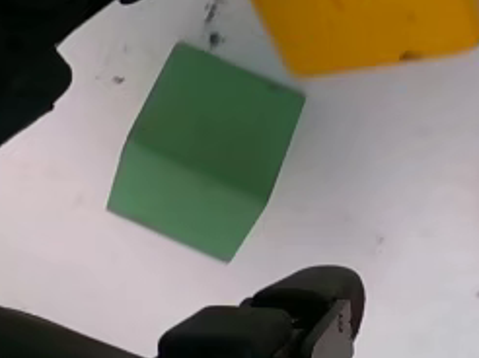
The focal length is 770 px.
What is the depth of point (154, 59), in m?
0.280
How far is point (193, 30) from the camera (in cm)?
26.1
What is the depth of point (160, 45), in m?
0.273
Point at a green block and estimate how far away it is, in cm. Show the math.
Position in the image: (211, 133)
Edge pixels: (168, 236), (240, 71)
Apparent span = √((240 − 168)² + (236 − 71)²) = 180 px
Physical span ≈ 6.2 cm
Depth = focal length × physical span / apparent span = 770 × 6.2 / 180 = 26.5 cm
